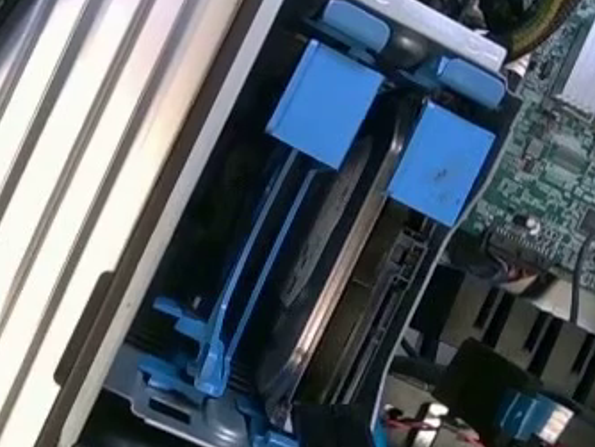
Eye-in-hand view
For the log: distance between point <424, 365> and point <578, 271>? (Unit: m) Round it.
0.11 m
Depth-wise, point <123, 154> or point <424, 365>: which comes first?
Point <424, 365>
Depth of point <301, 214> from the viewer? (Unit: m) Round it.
0.22 m
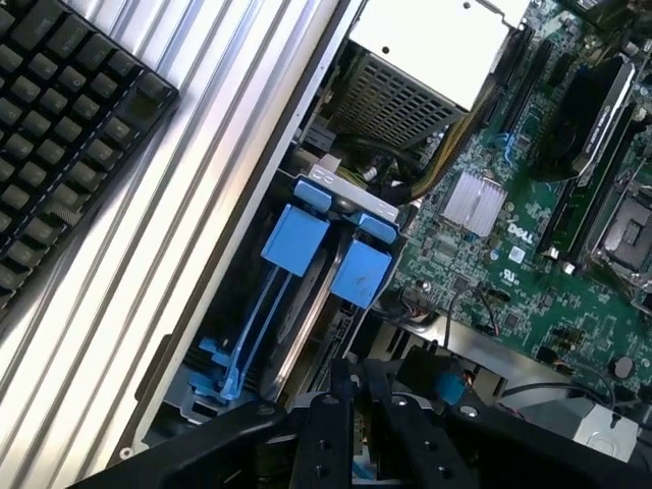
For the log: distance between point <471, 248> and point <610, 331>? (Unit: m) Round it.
0.16 m
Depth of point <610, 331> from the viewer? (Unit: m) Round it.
0.37 m
